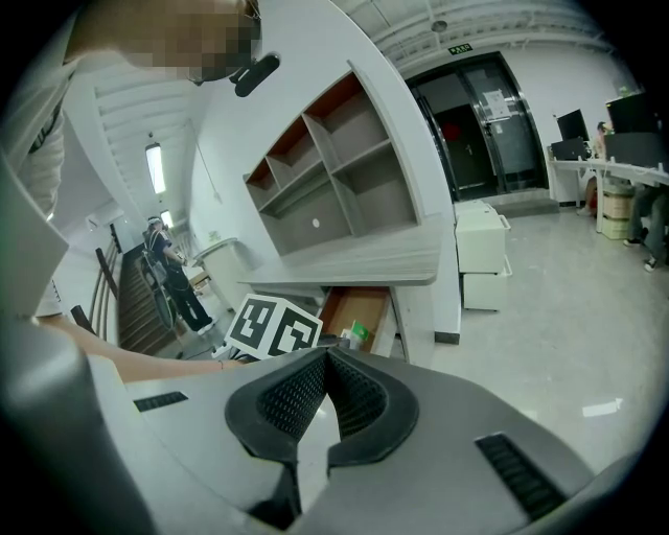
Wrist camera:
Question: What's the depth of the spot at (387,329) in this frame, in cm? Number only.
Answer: 27.9

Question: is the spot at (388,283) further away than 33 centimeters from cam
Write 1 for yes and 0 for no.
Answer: 0

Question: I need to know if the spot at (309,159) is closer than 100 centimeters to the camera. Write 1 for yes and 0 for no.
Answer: 1

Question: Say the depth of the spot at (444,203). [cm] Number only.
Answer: 44.0

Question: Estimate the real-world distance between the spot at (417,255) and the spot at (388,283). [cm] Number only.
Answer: 8.8

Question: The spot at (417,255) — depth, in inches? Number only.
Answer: 10.4

